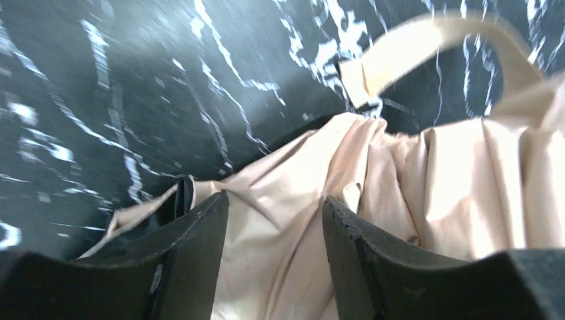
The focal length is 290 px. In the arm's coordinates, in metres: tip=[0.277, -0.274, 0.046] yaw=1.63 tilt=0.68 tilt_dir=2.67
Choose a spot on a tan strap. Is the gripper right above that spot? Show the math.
Tan strap: at (428, 35)
Where the gripper would land: (272, 197)
Offset right in the image ~ 0.120 m
Offset up in the image ~ 0.087 m
Image right, in the arm's axes = (cos(yaw), sin(yaw)) = (cos(1.63), sin(1.63)) = (-0.059, 0.998)
Image up, in the arm's axes = (-sin(yaw), cos(yaw)) = (-0.998, -0.059)
Move = offset right * image right + offset up * image up = 0.120 * (-0.059, 0.998) + 0.087 * (-0.998, -0.059) = (-0.094, 0.115) m
Goal = tip + move = (0.277, -0.274) + (-0.094, 0.115) = (0.183, -0.159) m
Length of the move = sqrt((-0.094)**2 + 0.115**2) = 0.149 m
Lined up (within 0.02 m)? 0.149 >= 0.02, so no
